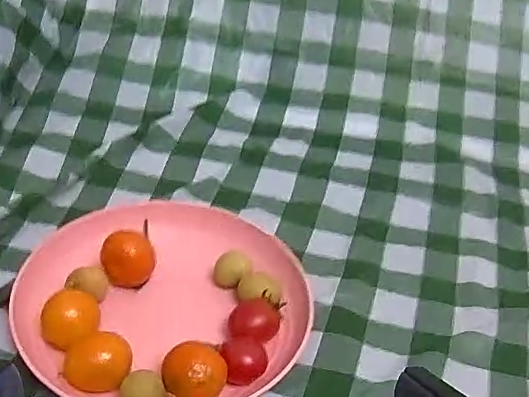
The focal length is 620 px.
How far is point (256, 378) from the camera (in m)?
0.36
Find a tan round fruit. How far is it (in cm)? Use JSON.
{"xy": [236, 262], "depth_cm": 42.8}
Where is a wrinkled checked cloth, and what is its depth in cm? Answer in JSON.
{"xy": [520, 39], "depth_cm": 59.0}
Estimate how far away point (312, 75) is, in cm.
63.8
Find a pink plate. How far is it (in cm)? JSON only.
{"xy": [181, 304], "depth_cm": 41.8}
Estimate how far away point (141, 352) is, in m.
0.38
